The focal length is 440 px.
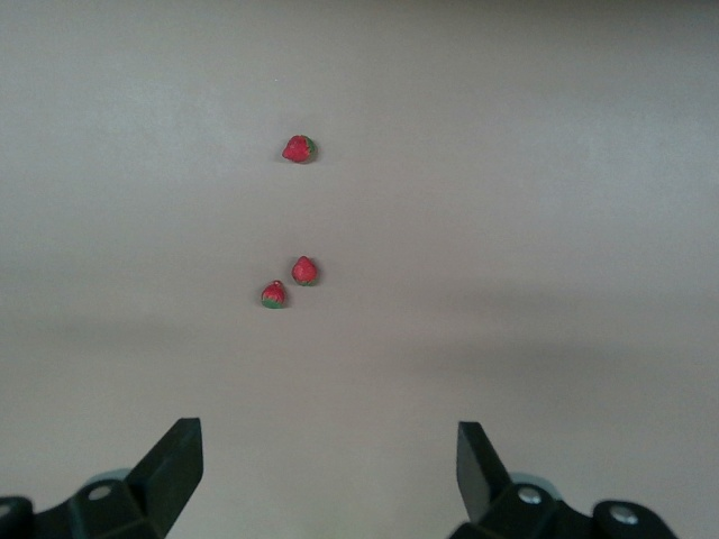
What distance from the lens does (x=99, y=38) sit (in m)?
0.52

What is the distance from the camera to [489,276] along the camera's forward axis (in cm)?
58.4

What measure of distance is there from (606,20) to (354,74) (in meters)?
0.31

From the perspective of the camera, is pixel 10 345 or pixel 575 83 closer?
pixel 575 83

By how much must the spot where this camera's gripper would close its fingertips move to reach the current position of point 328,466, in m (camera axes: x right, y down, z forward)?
(-0.039, 0.227, 0.472)

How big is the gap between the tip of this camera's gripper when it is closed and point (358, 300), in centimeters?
42.6

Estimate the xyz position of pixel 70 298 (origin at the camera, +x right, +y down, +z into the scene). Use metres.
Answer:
(-0.397, 0.037, 0.586)

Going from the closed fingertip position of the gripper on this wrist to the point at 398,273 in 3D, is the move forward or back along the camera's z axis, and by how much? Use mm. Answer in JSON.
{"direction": "forward", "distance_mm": 418}

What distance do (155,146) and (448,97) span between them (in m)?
0.38

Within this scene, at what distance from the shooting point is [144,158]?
0.55 m

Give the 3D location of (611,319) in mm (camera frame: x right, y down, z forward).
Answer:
(344, 67, 596)

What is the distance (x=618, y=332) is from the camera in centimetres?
59.9

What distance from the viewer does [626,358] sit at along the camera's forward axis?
1.990 feet

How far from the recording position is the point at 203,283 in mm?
584

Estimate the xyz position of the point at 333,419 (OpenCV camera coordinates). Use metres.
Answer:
(-0.042, 0.212, 0.622)

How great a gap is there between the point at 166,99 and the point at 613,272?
2.047 ft

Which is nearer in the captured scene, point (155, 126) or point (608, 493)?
point (155, 126)

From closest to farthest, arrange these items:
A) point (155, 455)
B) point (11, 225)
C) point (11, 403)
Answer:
point (155, 455) < point (11, 225) < point (11, 403)

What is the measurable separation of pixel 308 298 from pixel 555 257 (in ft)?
1.10

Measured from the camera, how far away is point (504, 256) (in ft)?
1.90

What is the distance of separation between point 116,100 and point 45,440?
1.614 feet

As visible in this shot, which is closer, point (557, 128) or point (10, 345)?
point (557, 128)

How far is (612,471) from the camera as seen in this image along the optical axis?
0.64 meters

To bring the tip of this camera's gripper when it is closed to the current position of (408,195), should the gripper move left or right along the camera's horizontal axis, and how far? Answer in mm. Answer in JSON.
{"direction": "right", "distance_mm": 70}

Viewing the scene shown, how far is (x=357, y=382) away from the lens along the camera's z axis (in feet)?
2.01

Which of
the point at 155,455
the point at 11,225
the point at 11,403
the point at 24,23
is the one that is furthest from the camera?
the point at 11,403

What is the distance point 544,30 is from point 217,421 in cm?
67.4
